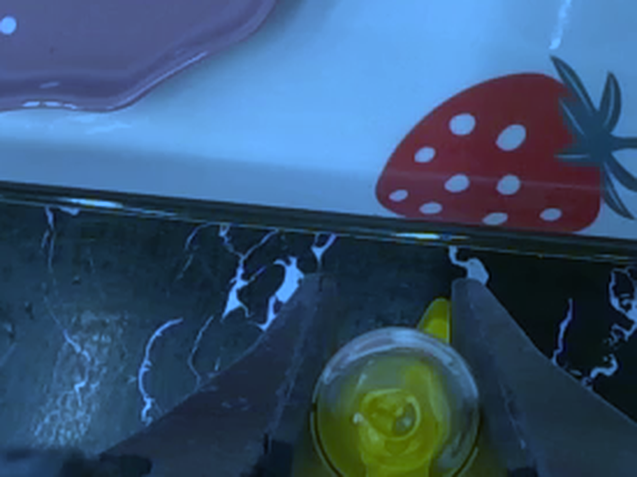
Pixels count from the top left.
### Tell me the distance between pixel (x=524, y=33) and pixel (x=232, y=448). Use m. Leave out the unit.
0.239

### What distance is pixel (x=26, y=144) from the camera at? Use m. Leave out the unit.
0.318

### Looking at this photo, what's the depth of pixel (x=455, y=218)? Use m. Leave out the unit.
0.283

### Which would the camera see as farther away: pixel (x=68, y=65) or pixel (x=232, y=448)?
pixel (x=68, y=65)

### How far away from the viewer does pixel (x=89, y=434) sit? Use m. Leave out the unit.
0.312

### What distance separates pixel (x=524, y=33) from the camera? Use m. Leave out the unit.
0.293

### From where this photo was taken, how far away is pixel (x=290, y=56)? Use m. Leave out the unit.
0.307

